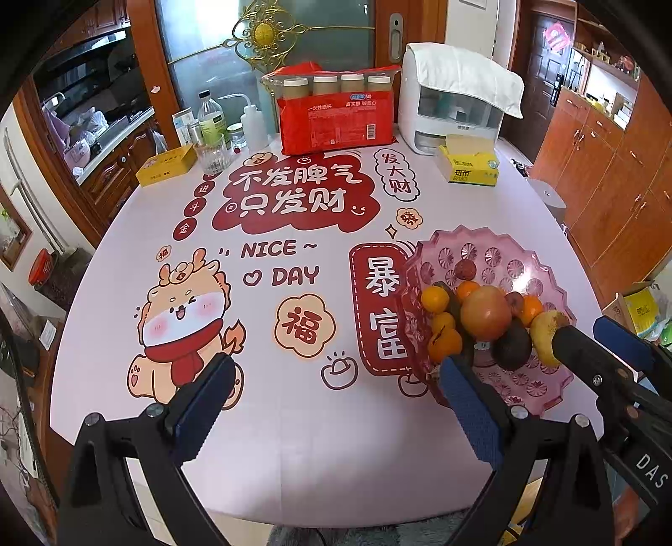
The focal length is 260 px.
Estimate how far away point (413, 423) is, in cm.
25.9
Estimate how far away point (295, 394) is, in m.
0.284
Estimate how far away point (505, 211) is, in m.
0.452
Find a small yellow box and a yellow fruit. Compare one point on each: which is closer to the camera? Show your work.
Small yellow box: pixel (176, 161), depth ≈ 54.3 cm
Yellow fruit: pixel (435, 298), depth ≈ 28.5 cm
Depths: 28.5 < 54.3
Closer to the camera: yellow fruit
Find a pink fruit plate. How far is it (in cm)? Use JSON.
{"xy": [505, 264], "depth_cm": 32.7}
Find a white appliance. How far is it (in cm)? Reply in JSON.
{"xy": [453, 91], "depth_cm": 38.4}
